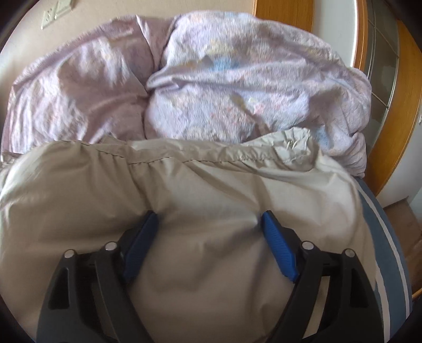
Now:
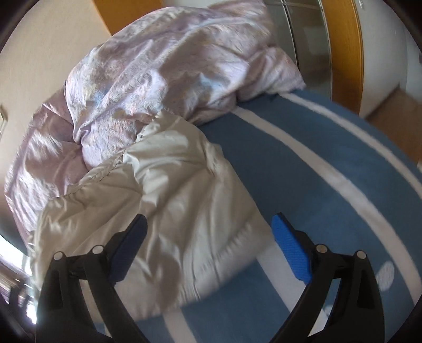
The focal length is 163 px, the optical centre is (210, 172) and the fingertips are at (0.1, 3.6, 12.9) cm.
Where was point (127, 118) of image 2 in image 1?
[247, 113]
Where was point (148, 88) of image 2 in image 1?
[286, 103]
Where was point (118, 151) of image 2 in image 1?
[214, 140]
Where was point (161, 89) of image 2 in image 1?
[299, 115]
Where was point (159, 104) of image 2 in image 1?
[287, 127]
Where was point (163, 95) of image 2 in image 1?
[296, 123]
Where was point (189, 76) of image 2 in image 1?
[316, 120]
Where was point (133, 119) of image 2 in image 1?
[253, 120]
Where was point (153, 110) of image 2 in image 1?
[276, 127]
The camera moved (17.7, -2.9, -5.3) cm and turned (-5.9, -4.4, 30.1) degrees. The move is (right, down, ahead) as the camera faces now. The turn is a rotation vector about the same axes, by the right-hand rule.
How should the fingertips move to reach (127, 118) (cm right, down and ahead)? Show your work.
In image 1: (247, 113)
Lens distortion: too large to triangulate
Estimated depth ≈ 27.4 cm
Right of the camera ≈ -16.1 cm
Down from the camera ≈ -10.6 cm
Offset = (right, down, depth) - fingertips = (-16.1, -10.6, 27.4) - (0.1, 3.6, 12.9) = (-16.2, -14.2, 14.5) cm
Would the fingertips close on that exact spot? no
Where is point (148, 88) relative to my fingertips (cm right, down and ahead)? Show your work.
In image 1: (286, 103)
Lens distortion: too large to triangulate
Estimated depth ≈ 25.2 cm
Right of the camera ≈ -11.4 cm
Down from the camera ≈ -15.4 cm
Offset = (right, down, depth) - fingertips = (-11.4, -15.4, 25.2) - (0.1, 3.6, 12.9) = (-11.5, -19.0, 12.3) cm
Would the fingertips close on that exact spot? no
